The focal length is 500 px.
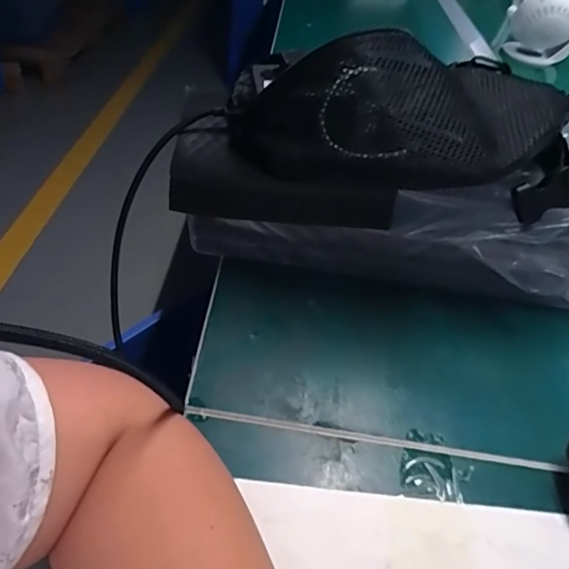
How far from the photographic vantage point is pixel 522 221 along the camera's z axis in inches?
14.51

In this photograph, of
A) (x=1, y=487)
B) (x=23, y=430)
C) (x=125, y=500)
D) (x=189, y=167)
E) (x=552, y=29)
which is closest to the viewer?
(x=1, y=487)

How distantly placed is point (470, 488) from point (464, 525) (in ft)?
0.078

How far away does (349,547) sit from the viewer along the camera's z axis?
273 millimetres

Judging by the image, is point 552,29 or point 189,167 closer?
point 189,167

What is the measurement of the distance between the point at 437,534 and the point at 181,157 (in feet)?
0.929

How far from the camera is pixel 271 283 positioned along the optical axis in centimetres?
41.0

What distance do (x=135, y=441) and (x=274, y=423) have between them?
11.1 centimetres

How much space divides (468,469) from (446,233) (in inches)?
6.46

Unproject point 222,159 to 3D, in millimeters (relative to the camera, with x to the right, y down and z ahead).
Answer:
(-46, -94, 363)

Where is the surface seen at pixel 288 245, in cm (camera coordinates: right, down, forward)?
(0.3, -3.3, 41.1)

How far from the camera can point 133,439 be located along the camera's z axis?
0.750ft

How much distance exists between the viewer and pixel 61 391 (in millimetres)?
226

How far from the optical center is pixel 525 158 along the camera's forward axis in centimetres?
35.4

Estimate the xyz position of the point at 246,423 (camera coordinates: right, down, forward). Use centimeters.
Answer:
(-2.4, 8.6, 31.8)

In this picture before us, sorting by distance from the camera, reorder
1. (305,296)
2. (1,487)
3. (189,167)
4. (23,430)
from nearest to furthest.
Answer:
(1,487)
(23,430)
(189,167)
(305,296)

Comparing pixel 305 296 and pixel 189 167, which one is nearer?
pixel 189 167

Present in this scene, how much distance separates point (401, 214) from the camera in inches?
14.56

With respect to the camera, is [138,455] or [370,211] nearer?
[138,455]

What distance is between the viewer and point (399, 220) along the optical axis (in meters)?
0.375

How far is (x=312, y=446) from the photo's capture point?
0.313 m

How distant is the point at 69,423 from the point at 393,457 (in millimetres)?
192

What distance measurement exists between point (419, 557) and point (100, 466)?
6.75 inches
